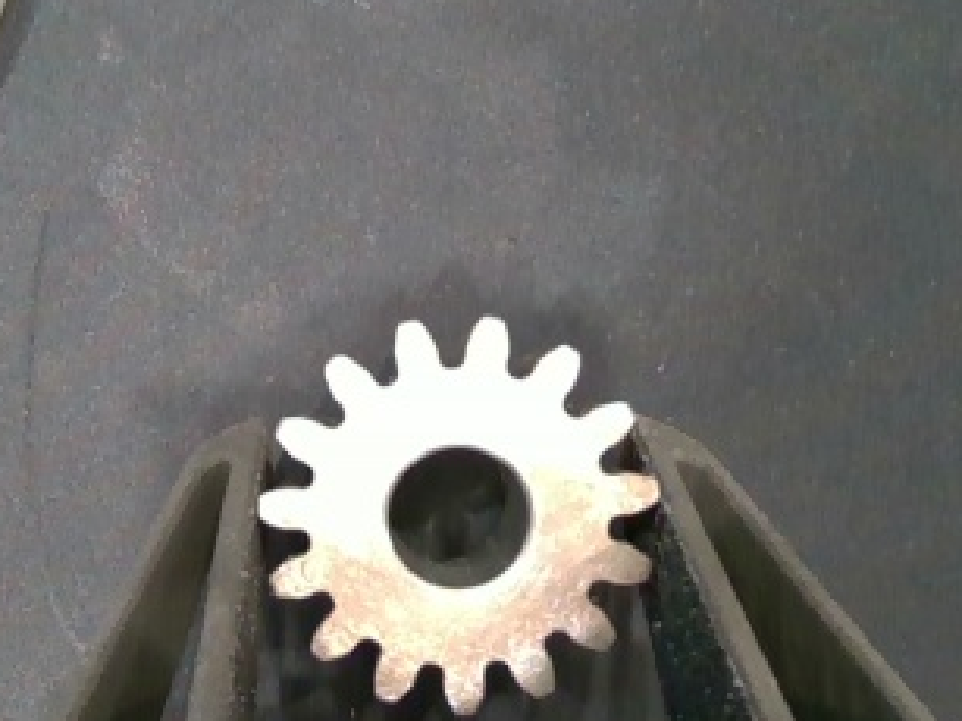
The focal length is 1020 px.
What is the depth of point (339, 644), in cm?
10.6
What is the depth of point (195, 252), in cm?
13.1
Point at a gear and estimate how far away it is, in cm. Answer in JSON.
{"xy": [455, 509], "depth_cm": 12.9}
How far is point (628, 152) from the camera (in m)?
0.126
